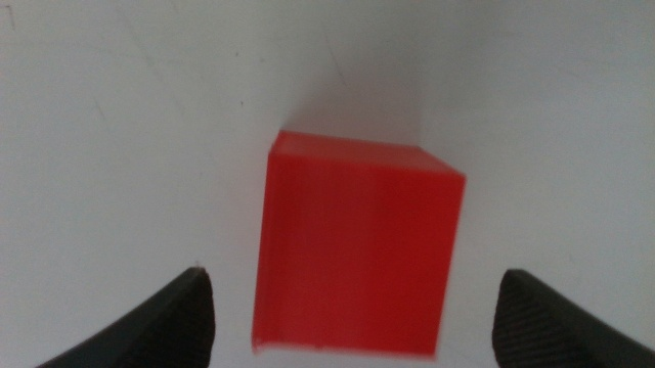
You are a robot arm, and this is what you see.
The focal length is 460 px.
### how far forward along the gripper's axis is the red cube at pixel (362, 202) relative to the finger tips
The red cube at pixel (362, 202) is 16 millimetres ahead.

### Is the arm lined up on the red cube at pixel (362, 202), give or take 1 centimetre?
No

